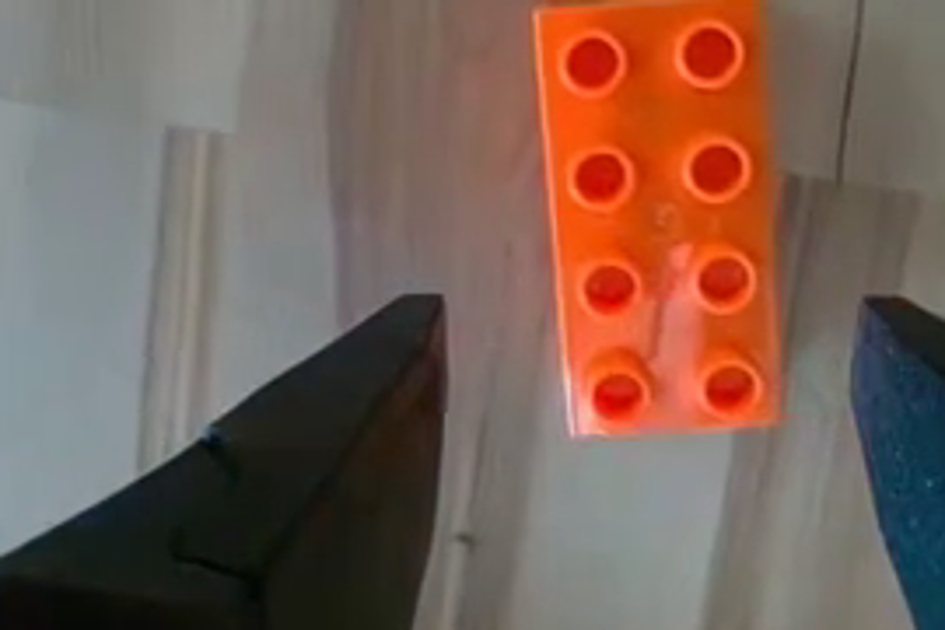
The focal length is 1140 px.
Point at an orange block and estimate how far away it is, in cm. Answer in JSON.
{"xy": [652, 61], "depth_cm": 15.8}
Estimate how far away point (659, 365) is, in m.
0.166
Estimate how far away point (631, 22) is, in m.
0.157
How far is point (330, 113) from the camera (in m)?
0.181
